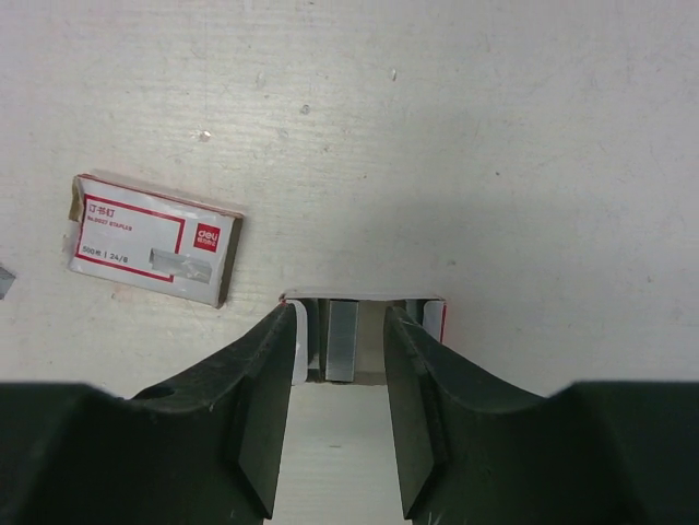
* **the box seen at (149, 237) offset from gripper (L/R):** Left: 7.6 centimetres.
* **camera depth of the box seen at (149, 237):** 17.0 centimetres.
